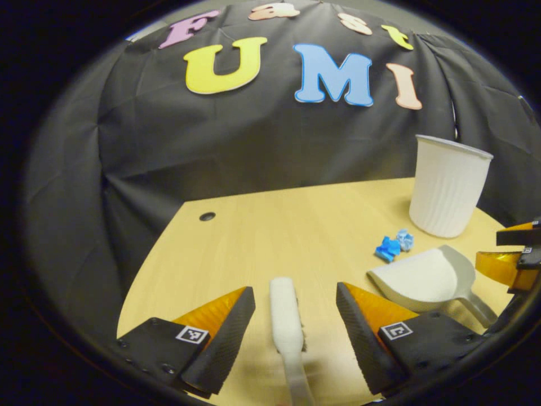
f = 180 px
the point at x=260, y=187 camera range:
535 mm
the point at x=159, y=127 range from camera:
398 mm
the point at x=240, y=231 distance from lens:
391 mm
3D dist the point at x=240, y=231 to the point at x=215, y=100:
391 mm
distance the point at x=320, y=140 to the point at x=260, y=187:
239 mm
